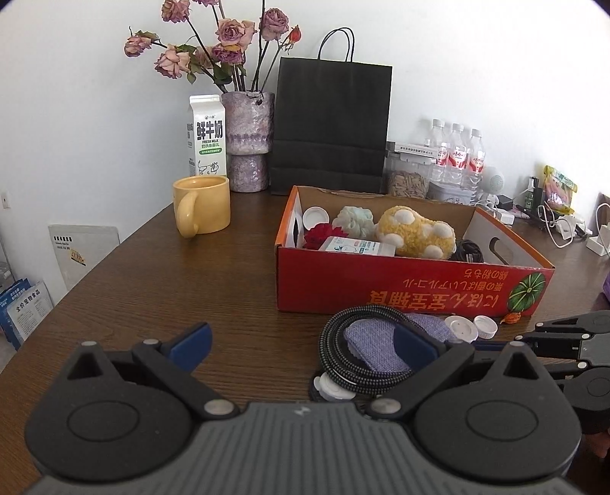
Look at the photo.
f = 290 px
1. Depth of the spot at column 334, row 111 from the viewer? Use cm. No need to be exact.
That's 57 cm.
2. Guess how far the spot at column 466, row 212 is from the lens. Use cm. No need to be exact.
About 44 cm.
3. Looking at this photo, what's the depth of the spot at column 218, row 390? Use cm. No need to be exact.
Its depth is about 19 cm.
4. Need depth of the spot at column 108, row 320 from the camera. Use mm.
The depth is 239 mm.
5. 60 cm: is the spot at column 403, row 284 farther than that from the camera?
Nope.
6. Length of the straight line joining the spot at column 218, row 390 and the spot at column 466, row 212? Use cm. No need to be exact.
I'd say 47 cm.
